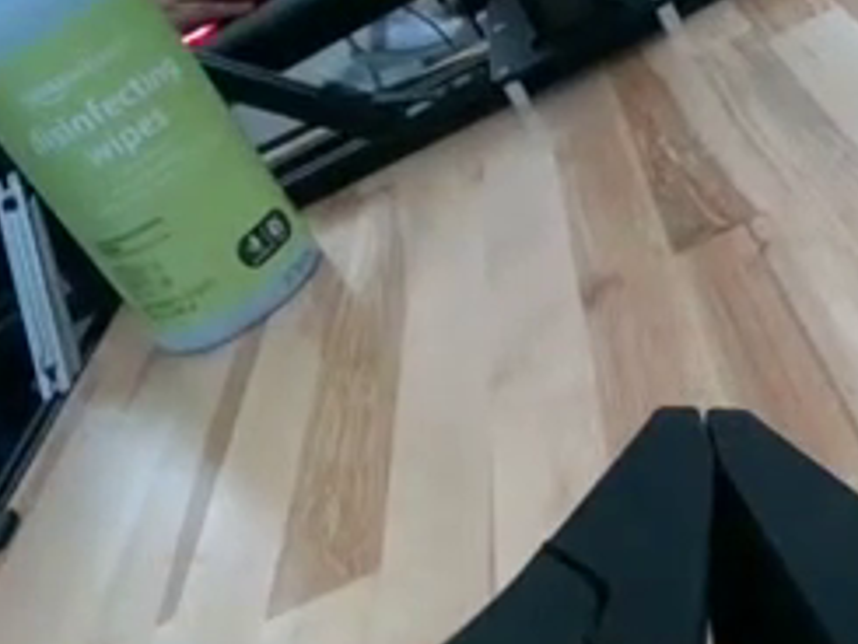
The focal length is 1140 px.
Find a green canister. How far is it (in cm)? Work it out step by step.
Pixel: (54, 43)
Edge pixels: (44, 202), (213, 89)
Span in pixels = √((213 − 44)² + (202 − 89)²) = 203 px
Actual span ≈ 10.3 cm
Depth = focal length × actual span ÷ span in pixels = 1140 × 10.3 ÷ 203 = 57.8 cm
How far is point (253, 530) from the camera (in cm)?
44.7
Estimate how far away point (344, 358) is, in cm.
53.6
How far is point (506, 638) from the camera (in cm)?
6.3
